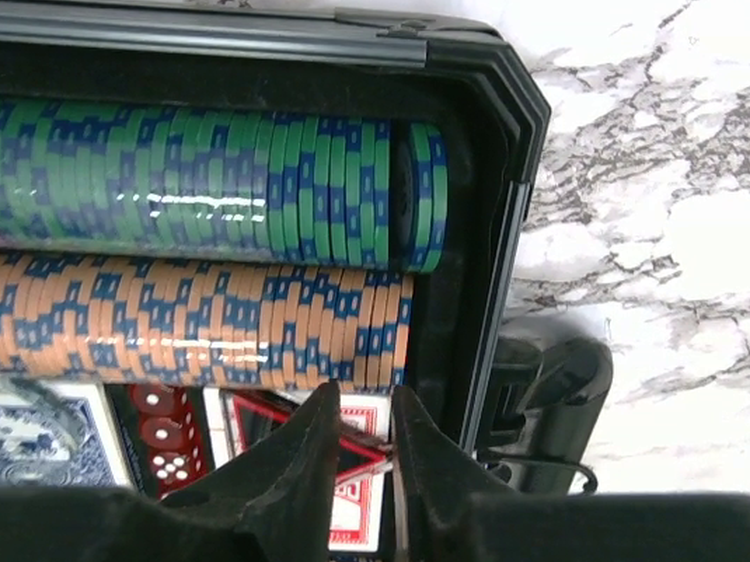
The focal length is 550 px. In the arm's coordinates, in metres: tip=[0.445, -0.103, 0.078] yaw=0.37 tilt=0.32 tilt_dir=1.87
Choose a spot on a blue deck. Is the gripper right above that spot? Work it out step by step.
Blue deck: at (21, 442)
Spot straight below the gripper: (366, 375)
Error right in the image ~ -0.125 m
Error up in the image ~ -0.042 m
Image right, in the arm's axes = (cos(yaw), sin(yaw)) = (cos(0.37), sin(0.37)) = (0.932, 0.362)
Image up, in the arm's axes = (-sin(yaw), cos(yaw)) = (-0.362, 0.932)
Move = error right * image right + error up * image up = -0.125 * (0.932, 0.362) + (-0.042) * (-0.362, 0.932) = (-0.101, -0.084) m
Goal = tip + move = (0.445, -0.103) + (-0.101, -0.084) = (0.344, -0.187) m
Distance to move = sqrt((-0.101)**2 + (-0.084)**2) = 0.131 m
Lined up (within 0.02 m)? 0.131 >= 0.02, so no
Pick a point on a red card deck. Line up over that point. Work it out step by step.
Red card deck: at (353, 508)
Spot straight below the gripper: (366, 375)
Error right in the image ~ -0.008 m
Error up in the image ~ -0.086 m
Image right, in the arm's axes = (cos(yaw), sin(yaw)) = (cos(0.37), sin(0.37)) = (0.932, 0.362)
Image up, in the arm's axes = (-sin(yaw), cos(yaw)) = (-0.362, 0.932)
Move = error right * image right + error up * image up = -0.008 * (0.932, 0.362) + (-0.086) * (-0.362, 0.932) = (0.024, -0.083) m
Goal = tip + move = (0.445, -0.103) + (0.024, -0.083) = (0.469, -0.186) m
Distance to move = sqrt(0.024**2 + (-0.083)**2) = 0.086 m
Lined up already (within 0.02 m)? 0.086 >= 0.02, so no
